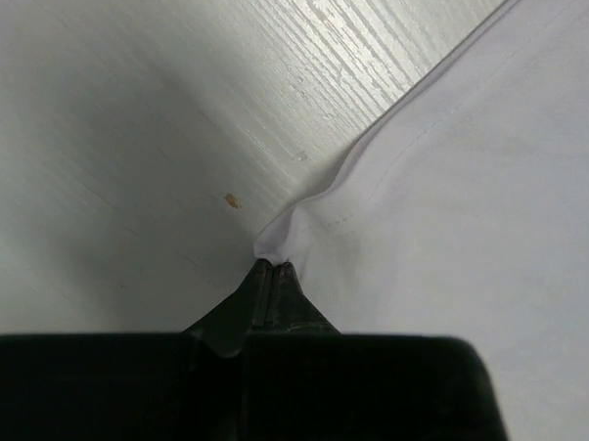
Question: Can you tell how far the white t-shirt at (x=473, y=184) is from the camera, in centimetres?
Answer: It's about 14.6 centimetres away.

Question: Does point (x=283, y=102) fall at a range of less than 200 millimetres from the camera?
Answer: yes

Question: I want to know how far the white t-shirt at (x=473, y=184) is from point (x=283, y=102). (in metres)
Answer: Approximately 0.078 metres.

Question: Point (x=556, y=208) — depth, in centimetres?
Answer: Approximately 15.5 centimetres.

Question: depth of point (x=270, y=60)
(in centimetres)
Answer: Roughly 12.0 centimetres from the viewpoint.

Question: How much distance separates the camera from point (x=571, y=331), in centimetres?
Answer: Point (x=571, y=331) sits about 18.4 centimetres away.

